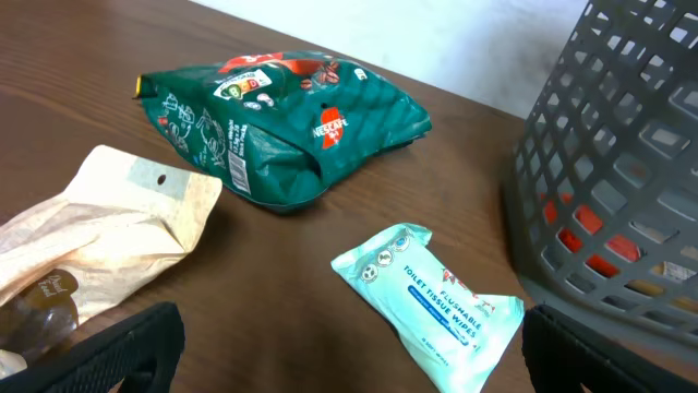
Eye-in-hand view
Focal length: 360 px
### Say whether the light blue wipes packet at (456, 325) is less than 0.3 m from the pincer tips.
a) No b) Yes
b

### Whether the beige pouch is to the gripper's right.
a) Yes b) No
b

### How far should the end effector advance along its axis to be level with the green Nescafe bag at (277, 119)?
a) 0.07 m b) 0.04 m c) 0.12 m d) 0.20 m
d

### Along the approach vector, what's the offset from the TCP to the beige pouch?
a) 0.13 m b) 0.09 m c) 0.19 m d) 0.27 m
b

### What direction, left or right, puts the gripper in line with the green Nescafe bag?
a) left b) right
a

